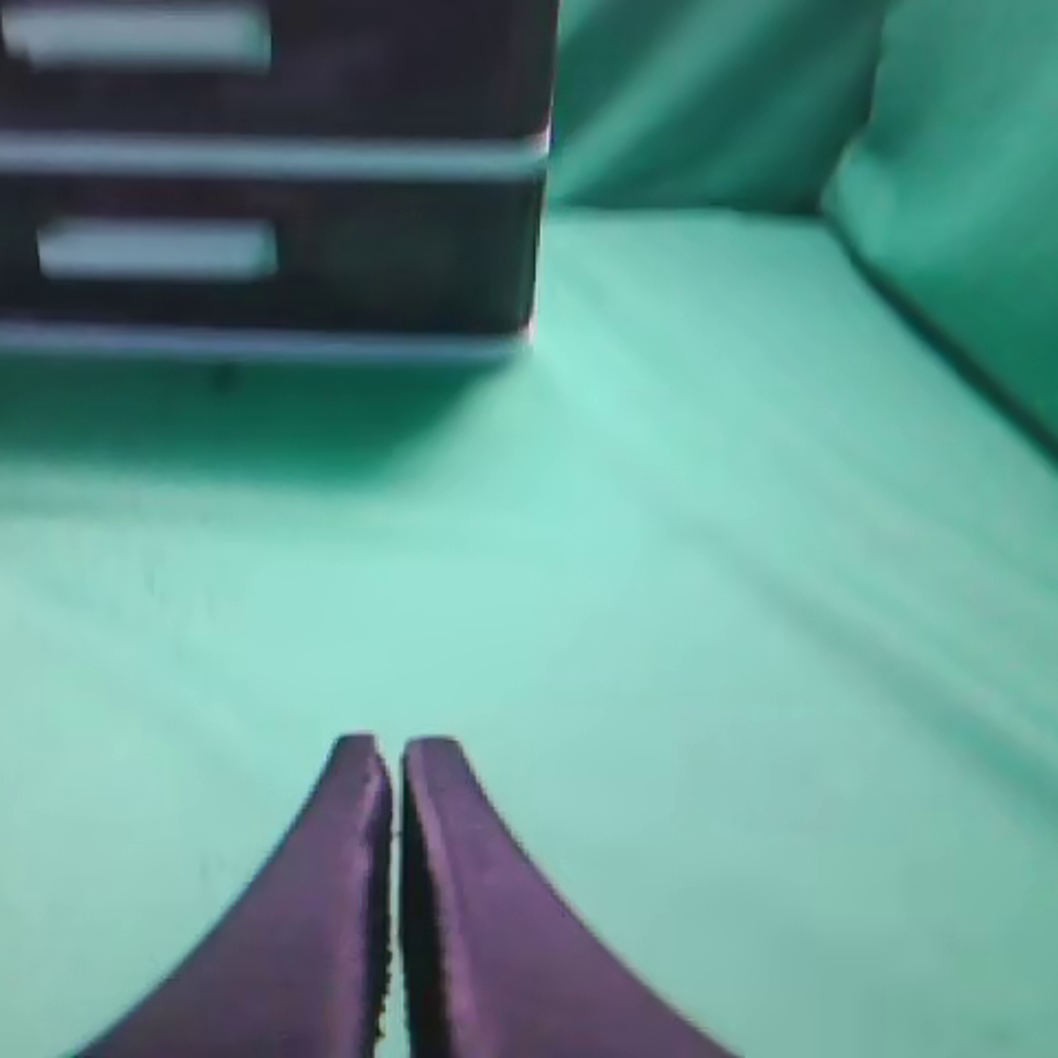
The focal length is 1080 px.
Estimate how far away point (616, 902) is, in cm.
26.5
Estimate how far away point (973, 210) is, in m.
0.51
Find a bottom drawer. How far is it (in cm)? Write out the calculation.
Position in the image: (344, 258)
Edges: (182, 334), (184, 180)
Span in pixels = sqrt((184 - 182)**2 + (334 - 180)**2) = 154 px
Actual span ~ 7.2 cm
Depth = focal length * actual span / span in pixels = 1080 * 7.2 / 154 = 50.5 cm
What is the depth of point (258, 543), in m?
0.39
